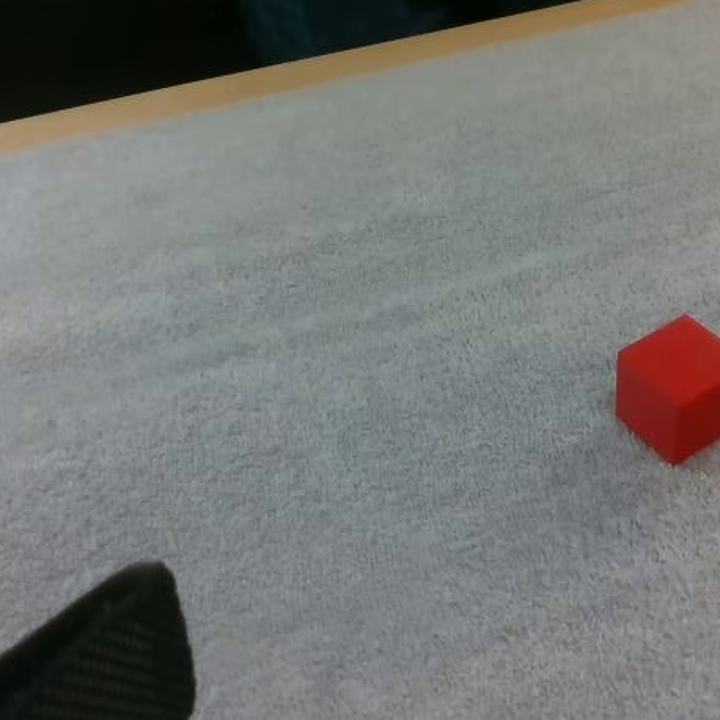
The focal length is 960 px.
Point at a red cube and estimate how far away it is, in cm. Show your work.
Position in the image: (681, 378)
Edge pixels: (651, 334), (715, 440)
Size in pixels = √((715 − 651)² + (440 − 334)²) = 124 px
Real size ≈ 5.3 cm
Distance = focal length × real size ÷ size in pixels = 960 × 5.3 ÷ 124 = 41.0 cm
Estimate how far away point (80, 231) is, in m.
0.56
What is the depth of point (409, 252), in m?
0.53
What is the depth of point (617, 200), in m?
0.54
